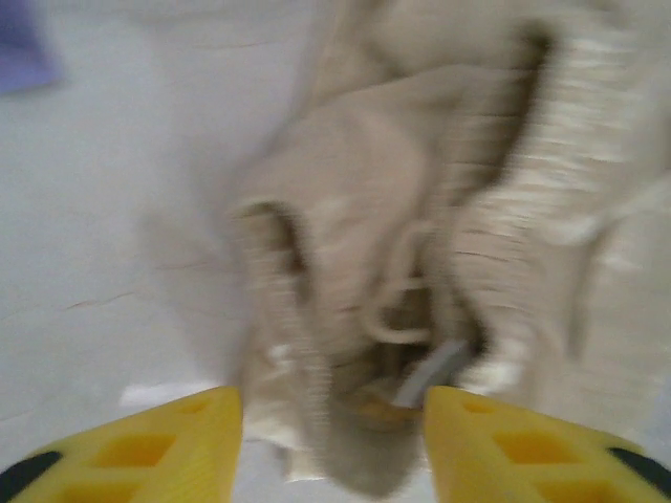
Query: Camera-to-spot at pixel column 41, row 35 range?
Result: approx. 16 cm
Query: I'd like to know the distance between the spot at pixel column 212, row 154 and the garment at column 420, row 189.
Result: approx. 9 cm
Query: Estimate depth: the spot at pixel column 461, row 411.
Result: approx. 8 cm
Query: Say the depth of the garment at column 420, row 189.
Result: approx. 17 cm
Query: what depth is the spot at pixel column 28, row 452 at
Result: approx. 19 cm
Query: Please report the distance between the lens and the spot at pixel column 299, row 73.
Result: approx. 19 cm
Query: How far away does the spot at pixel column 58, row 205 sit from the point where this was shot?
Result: approx. 17 cm
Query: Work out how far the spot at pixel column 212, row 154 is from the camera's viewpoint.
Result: approx. 19 cm
